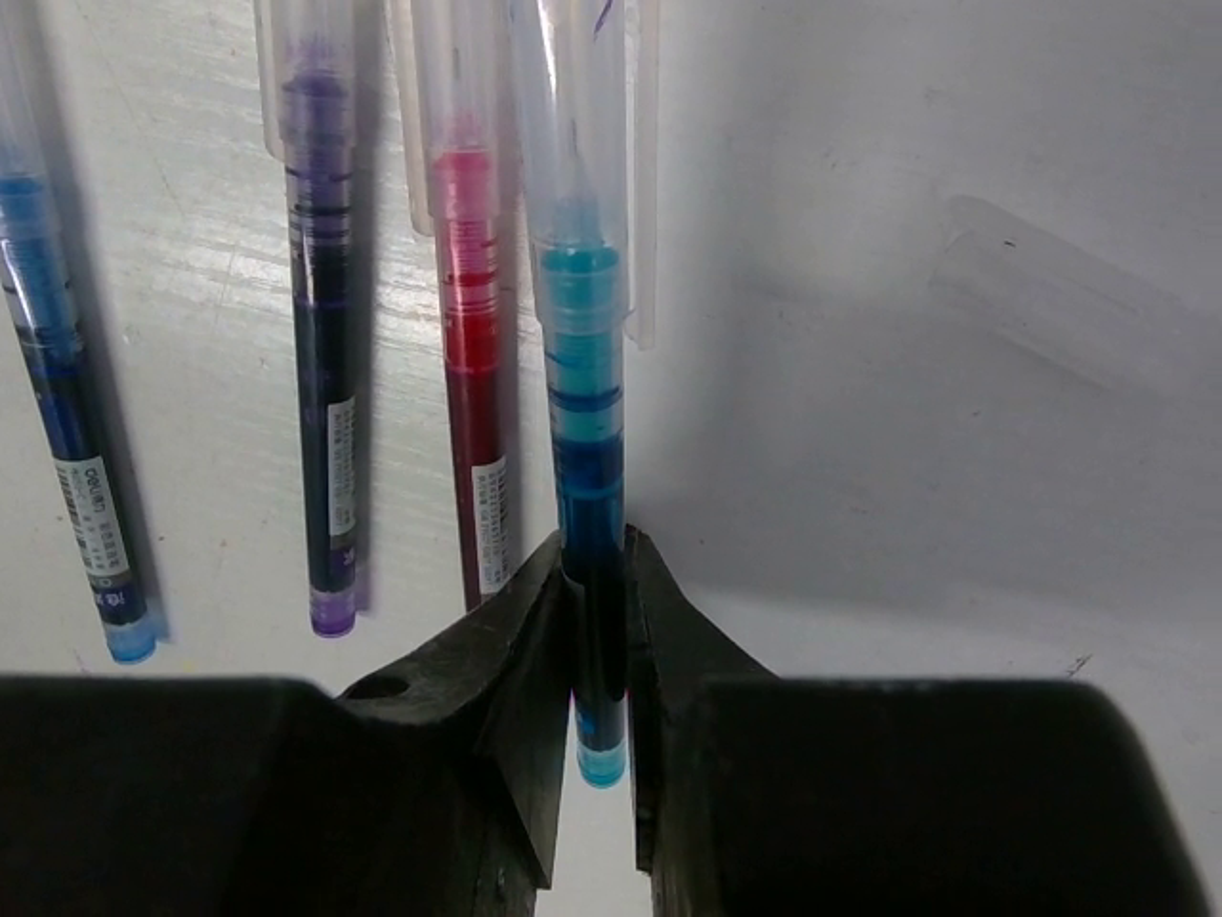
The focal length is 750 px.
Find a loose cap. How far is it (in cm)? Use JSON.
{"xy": [1060, 285], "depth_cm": 11.4}
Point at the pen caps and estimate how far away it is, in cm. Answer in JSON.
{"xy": [459, 77], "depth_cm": 11.0}
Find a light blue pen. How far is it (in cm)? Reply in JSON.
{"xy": [583, 419], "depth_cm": 9.9}
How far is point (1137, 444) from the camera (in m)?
0.124
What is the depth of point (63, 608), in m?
0.181
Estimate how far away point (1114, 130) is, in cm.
10.3
